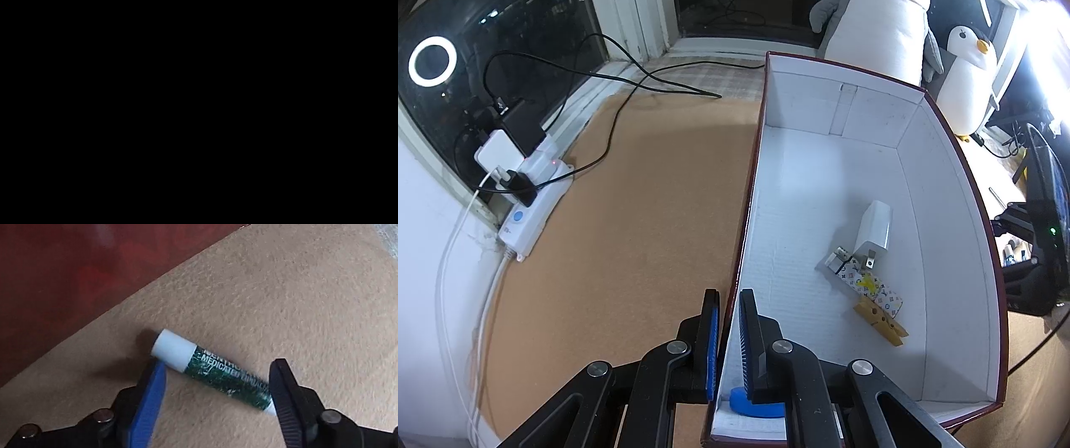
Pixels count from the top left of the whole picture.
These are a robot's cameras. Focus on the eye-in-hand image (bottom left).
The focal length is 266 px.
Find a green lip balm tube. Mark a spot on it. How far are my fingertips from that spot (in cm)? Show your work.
Where the fingertips would meet: pixel (218, 369), depth ≈ 12.9 cm
Green lip balm tube: pixel (219, 372), depth ≈ 12.0 cm
Ahead = object depth − fingertip depth = 12.0 − 12.9 = -0.9 cm
Right of the fingertips ≈ 0.0 cm
Down from the fingertips ≈ -0.1 cm
Total distance = √(ahead² + right² + down²) = √((-0.9)² + 0.0² + (-0.1)²) = 0.9 cm
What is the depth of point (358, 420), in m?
0.134
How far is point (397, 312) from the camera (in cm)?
16.2
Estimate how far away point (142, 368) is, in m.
0.128
